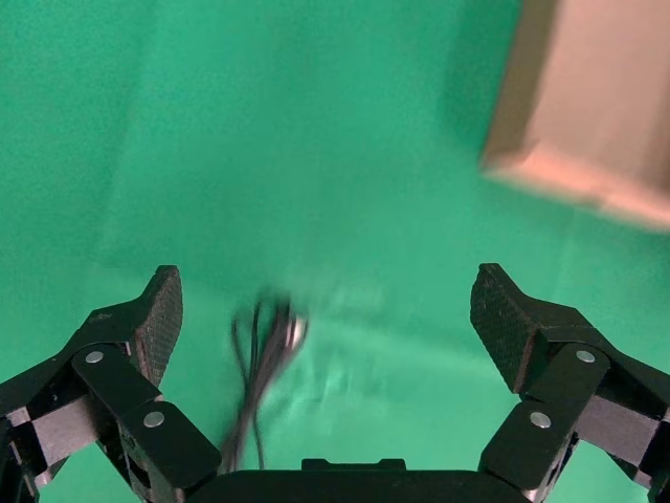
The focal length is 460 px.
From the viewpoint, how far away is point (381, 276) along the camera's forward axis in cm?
33.7

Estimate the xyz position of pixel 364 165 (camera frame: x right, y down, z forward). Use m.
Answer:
(0.020, -0.061, 0.327)

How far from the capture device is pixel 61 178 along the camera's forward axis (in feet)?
0.87

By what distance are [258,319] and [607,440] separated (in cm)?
23.5

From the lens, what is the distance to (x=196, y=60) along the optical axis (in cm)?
28.7

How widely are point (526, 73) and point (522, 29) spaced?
0.04m

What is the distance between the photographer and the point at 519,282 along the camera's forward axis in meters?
0.37

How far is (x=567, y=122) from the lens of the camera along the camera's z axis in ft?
1.21

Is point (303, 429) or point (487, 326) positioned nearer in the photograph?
point (487, 326)

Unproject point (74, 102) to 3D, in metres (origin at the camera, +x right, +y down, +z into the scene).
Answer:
(-0.158, -0.091, 0.266)

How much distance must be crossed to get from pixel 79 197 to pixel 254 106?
12.6cm

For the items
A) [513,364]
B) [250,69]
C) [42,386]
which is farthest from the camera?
[250,69]

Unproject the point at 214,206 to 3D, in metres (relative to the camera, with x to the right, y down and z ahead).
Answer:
(-0.080, -0.029, 0.296)

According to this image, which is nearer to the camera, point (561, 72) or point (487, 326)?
point (487, 326)

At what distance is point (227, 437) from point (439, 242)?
208 millimetres

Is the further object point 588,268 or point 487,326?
point 588,268

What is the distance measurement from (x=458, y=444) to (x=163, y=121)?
324mm

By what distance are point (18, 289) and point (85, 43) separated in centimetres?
15.5

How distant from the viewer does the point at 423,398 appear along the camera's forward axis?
0.35 m

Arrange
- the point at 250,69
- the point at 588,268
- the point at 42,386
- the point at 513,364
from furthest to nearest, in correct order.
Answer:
the point at 588,268, the point at 250,69, the point at 513,364, the point at 42,386

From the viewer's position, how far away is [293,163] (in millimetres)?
311

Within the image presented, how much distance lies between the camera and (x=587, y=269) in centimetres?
39.4

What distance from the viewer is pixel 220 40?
0.29 metres
